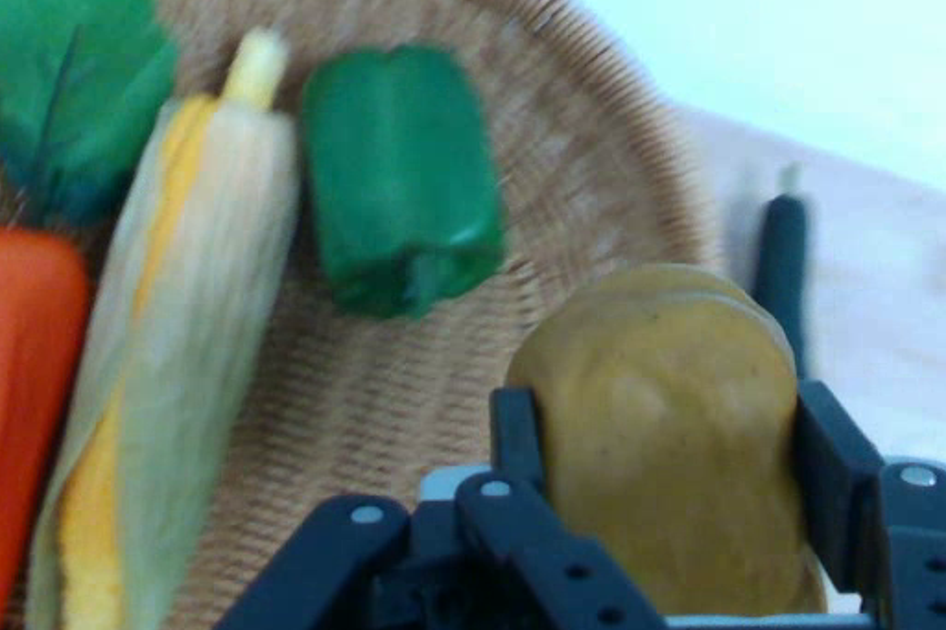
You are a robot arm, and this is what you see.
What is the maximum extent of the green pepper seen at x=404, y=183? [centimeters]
8.9 cm or so.
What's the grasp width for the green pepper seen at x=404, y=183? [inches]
Roughly 2.4 in.
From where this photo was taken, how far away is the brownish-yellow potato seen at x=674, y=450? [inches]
About 6.8 in.
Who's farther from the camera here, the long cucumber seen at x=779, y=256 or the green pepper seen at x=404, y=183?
It's the long cucumber.
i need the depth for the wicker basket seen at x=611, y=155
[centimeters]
The camera is 38.6 cm from the wicker basket seen at x=611, y=155.
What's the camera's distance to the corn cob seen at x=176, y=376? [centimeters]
Looks like 34.6 cm.
